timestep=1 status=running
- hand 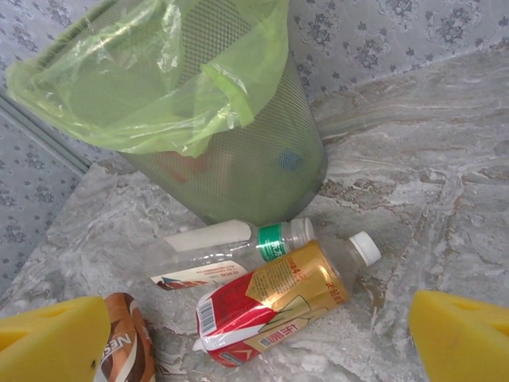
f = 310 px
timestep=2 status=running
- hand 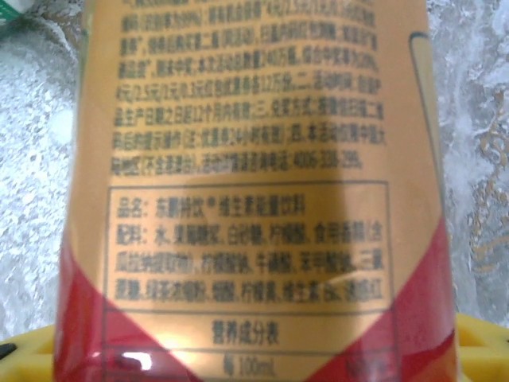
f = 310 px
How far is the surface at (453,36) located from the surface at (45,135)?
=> About 142 mm
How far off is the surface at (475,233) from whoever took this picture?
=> About 99 mm
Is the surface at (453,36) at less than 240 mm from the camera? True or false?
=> True
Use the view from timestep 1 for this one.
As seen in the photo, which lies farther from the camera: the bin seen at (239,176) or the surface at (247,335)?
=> The bin seen at (239,176)
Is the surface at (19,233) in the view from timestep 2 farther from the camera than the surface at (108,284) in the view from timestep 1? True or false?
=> False
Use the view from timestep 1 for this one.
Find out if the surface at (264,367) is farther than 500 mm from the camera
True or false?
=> False
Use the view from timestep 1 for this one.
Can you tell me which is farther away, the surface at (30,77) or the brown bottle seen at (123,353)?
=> The brown bottle seen at (123,353)
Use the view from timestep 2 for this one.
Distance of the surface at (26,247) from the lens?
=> About 101 mm
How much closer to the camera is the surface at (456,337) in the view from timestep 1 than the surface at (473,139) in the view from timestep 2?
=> 29 mm
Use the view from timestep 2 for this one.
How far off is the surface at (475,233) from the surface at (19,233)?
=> About 148 mm
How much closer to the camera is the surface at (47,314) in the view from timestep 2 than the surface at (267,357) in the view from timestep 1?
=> 208 mm
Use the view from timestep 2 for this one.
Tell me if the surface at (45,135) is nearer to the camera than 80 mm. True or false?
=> False
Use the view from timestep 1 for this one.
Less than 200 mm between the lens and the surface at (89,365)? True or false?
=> True
